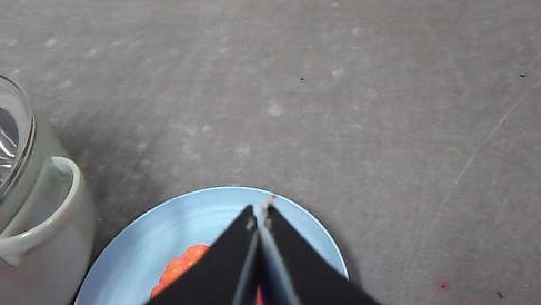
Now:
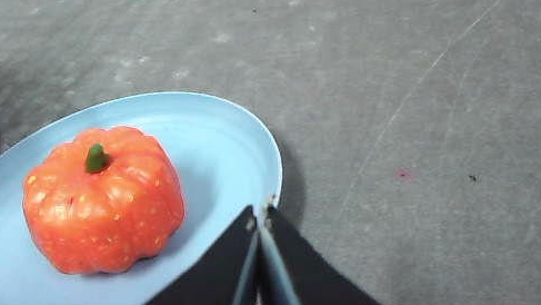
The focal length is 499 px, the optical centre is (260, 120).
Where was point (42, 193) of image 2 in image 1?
out of view
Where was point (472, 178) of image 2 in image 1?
[499, 295]
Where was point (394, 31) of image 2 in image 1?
[431, 122]
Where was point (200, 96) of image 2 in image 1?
[271, 194]
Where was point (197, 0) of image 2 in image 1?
[246, 58]
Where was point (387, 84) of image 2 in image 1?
[427, 184]
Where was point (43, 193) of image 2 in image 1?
out of view
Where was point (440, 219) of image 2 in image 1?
out of view
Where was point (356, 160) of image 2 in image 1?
[404, 266]
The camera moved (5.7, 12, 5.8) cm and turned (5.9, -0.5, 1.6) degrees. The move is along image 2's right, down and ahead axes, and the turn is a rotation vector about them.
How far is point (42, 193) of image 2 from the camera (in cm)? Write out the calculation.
Match in image 1: out of view, so can't triangulate
Estimated depth: about 24.5 cm
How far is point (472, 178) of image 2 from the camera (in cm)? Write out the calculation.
Match in image 1: (499, 295)
Lens distortion: small
Without the rotation = (499, 295) rotated by (-5.9, 0.5, -1.6) degrees = (520, 349)
Parallax in y = 349 - 178 = 171 px
Pixels from centre = 349 - 120 = 229 px
Depth = (focal length * move down - pixels from centre * move ahead) / parallax = (499 * 12 - 229 * 5.8) / 171 = (5988 - 1328.2) / 171 = 4659.8 / 171 = 27.3 cm
